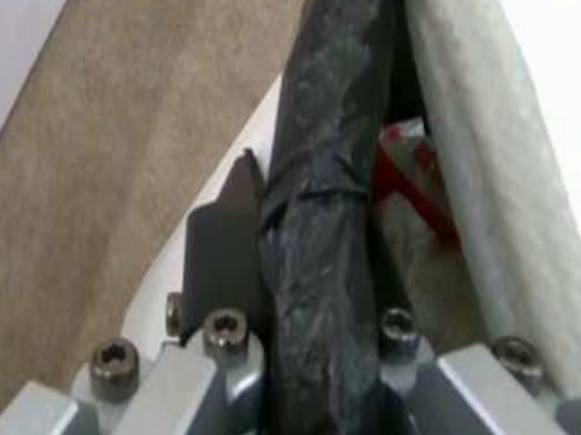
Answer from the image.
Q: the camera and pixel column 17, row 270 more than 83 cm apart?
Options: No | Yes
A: No
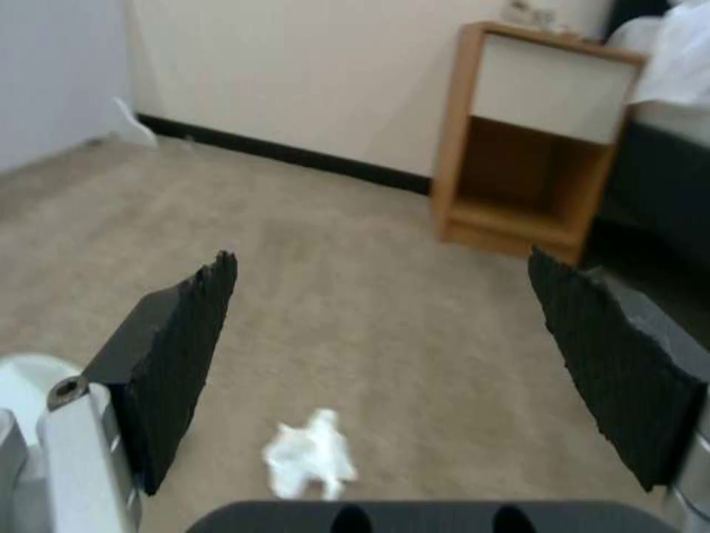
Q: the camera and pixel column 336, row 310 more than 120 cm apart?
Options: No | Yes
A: No
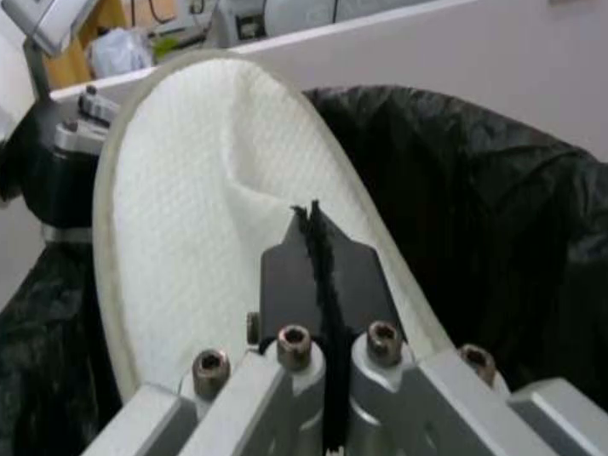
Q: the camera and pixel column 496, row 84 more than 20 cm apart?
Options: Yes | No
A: Yes
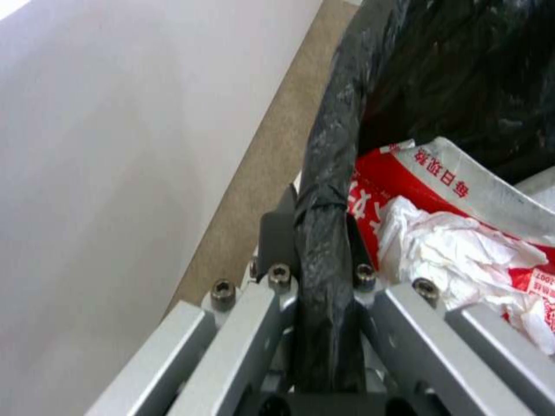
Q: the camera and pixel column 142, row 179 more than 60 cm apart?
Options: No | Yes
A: No
